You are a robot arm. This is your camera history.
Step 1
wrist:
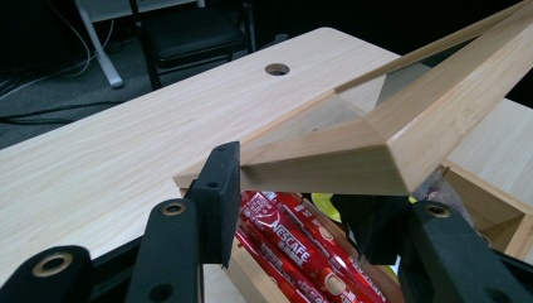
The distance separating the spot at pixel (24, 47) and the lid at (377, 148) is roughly 192.9 centimetres.
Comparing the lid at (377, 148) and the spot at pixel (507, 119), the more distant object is the spot at pixel (507, 119).
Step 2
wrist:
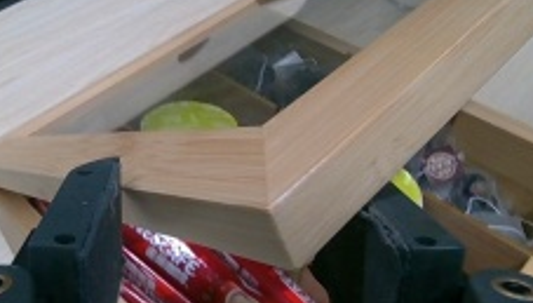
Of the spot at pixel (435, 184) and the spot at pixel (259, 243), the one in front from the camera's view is the spot at pixel (259, 243).
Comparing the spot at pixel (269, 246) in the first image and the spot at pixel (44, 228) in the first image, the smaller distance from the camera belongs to the spot at pixel (269, 246) in the first image.
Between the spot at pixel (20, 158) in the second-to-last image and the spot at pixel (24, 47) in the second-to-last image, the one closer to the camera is the spot at pixel (20, 158) in the second-to-last image.
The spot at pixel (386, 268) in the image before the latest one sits 20.1 centimetres from the camera.
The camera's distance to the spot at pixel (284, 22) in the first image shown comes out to 177.3 centimetres.
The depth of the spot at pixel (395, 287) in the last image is 7.7 centimetres.
